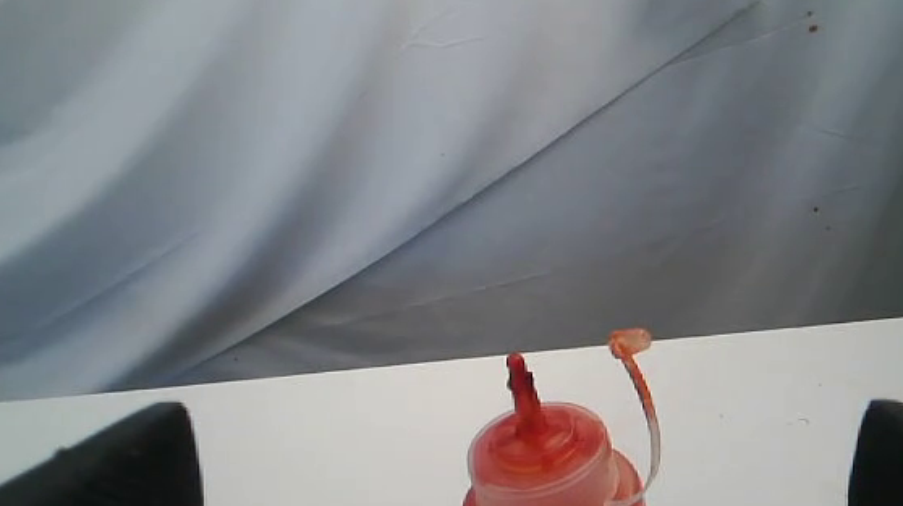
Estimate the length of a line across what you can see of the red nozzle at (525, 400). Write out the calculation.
Physical size ~ 3.2 cm
Endpoints: (515, 352), (533, 433)
Size in pixels = sqrt((533 - 515)**2 + (433 - 352)**2) = 83 px
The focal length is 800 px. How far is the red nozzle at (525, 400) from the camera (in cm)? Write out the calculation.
Depth = focal length * physical size / size in pixels = 800 * 3.2 / 83 = 30.8 cm
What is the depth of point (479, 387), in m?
0.68
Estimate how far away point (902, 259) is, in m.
1.13
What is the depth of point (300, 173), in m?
1.20
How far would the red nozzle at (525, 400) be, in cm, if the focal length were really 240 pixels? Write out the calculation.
Depth = focal length * physical size / size in pixels = 240 * 3.2 / 83 = 9.3 cm
